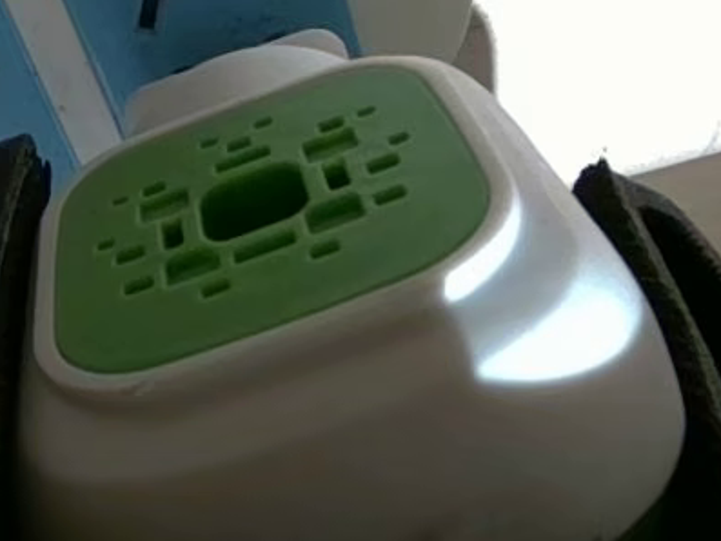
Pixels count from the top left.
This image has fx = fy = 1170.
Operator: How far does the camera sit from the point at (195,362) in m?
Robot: 0.082 m
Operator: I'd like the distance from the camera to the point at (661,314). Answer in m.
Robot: 0.096 m
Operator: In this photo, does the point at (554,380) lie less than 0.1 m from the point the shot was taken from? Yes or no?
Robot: yes
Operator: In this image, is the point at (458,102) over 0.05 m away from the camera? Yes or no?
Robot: yes
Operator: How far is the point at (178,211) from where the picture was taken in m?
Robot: 0.097 m
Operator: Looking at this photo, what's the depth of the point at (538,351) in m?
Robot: 0.082 m
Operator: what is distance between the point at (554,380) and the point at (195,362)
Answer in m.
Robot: 0.025 m
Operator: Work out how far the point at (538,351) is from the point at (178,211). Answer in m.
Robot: 0.032 m
